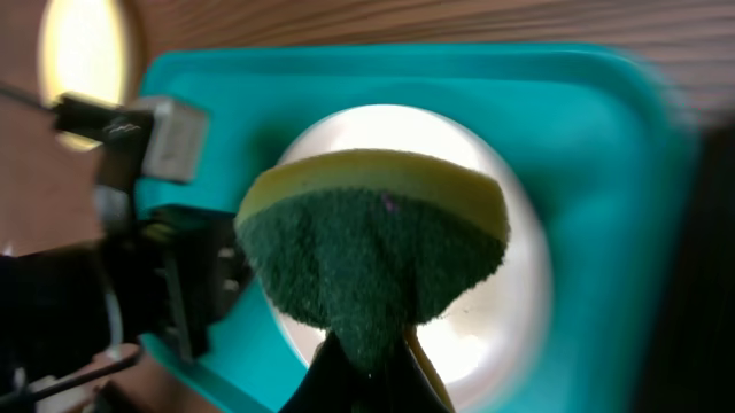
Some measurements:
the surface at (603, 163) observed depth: 17.2cm
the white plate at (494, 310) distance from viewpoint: 20.1cm
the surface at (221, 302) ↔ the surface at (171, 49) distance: 27.1cm
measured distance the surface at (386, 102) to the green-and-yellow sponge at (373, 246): 17.4cm
